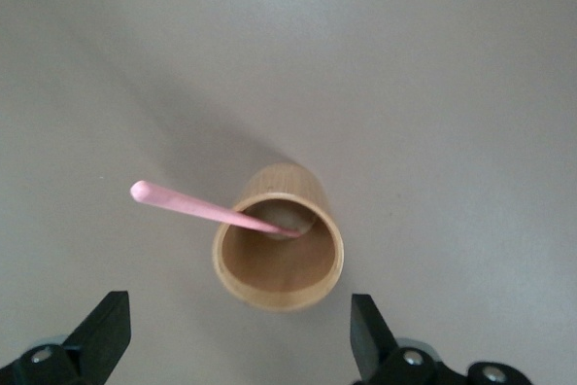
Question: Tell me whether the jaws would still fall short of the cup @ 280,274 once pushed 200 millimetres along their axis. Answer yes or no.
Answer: No.

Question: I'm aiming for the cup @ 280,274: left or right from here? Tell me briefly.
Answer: Measured against the claw, the cup @ 280,274 lies right.

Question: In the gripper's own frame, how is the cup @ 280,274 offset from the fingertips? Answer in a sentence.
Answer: Move the gripper 20 millimetres to the right, 34 millimetres down and 110 millimetres forward.

